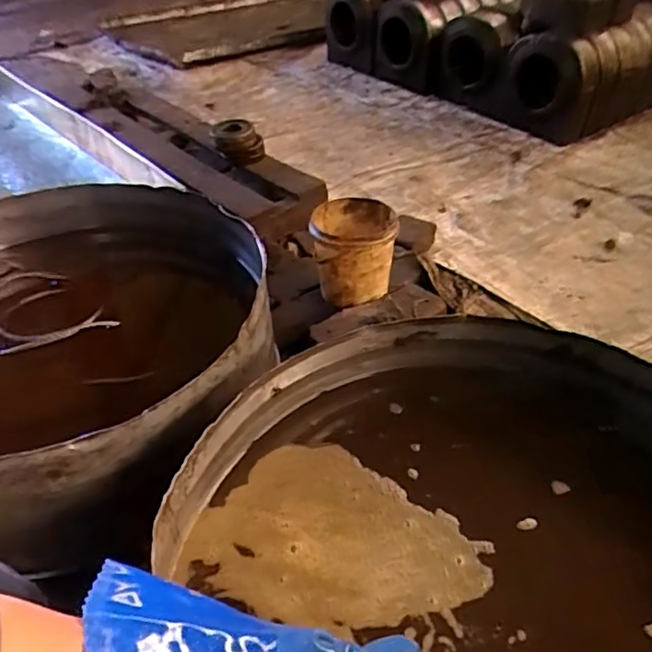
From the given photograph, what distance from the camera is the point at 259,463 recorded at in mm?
591

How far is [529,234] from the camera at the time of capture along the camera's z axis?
4.099 feet

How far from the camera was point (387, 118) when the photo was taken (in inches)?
59.71

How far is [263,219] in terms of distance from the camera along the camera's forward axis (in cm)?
121.0

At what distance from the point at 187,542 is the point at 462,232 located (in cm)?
92.1

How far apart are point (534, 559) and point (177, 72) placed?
6.409 ft

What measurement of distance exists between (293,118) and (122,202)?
79.4cm

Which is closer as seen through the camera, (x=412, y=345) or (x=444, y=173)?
(x=412, y=345)

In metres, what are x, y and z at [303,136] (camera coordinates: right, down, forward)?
(-0.058, -0.484, 1.526)

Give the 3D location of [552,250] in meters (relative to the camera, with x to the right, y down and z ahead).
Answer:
(0.463, -0.155, 1.221)

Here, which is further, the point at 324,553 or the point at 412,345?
the point at 412,345

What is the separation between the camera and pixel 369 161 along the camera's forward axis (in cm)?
141.7

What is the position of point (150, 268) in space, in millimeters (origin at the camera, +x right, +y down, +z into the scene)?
(-292, -96, 992)

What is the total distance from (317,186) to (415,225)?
0.711 feet

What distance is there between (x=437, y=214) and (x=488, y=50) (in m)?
0.41

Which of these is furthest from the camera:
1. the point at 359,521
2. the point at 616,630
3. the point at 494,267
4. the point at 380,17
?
the point at 380,17

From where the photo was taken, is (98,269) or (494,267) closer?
(98,269)

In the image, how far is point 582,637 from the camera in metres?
0.46

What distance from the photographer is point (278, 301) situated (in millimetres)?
1113

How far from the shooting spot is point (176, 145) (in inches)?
56.80

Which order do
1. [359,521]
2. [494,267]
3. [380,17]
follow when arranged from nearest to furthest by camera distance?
[359,521] < [494,267] < [380,17]

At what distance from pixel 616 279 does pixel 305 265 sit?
2.000ft

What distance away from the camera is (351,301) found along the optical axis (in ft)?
3.50
